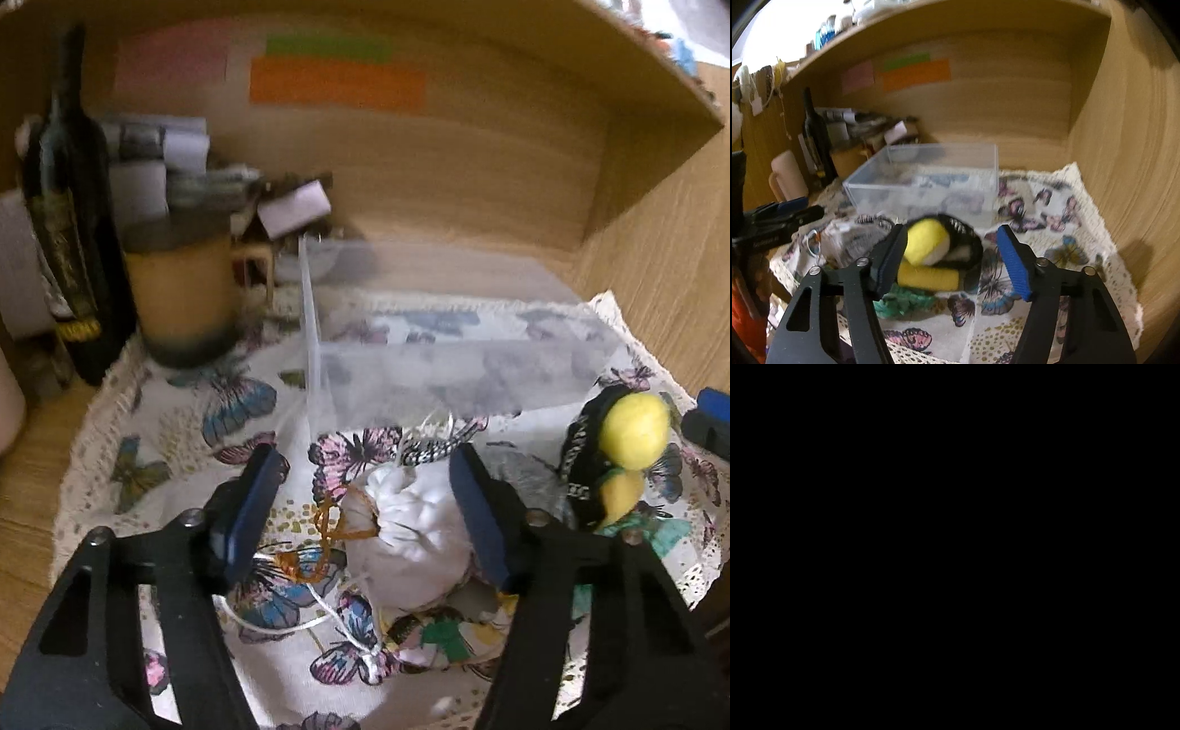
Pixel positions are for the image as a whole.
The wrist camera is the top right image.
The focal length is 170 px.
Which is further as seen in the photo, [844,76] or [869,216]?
[844,76]

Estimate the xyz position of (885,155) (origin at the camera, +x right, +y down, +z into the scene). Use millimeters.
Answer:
(-154, -69, 378)

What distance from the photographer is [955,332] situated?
0.415ft

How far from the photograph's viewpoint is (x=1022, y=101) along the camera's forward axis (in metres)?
0.371

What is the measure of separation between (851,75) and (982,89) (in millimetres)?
420

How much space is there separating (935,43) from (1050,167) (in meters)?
0.462

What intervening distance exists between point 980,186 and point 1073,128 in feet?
0.940

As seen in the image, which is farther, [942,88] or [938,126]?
[938,126]

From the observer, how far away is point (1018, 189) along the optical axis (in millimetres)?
316

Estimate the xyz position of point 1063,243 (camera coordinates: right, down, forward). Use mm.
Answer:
(149, 77, 184)

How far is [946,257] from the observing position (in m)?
0.166

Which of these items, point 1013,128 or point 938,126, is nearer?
point 1013,128

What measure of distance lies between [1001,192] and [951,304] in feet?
0.714

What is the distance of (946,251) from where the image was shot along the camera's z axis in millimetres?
155

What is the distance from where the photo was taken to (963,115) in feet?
1.417

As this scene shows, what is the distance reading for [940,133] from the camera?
0.475 metres

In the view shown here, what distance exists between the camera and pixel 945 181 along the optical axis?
1.213ft
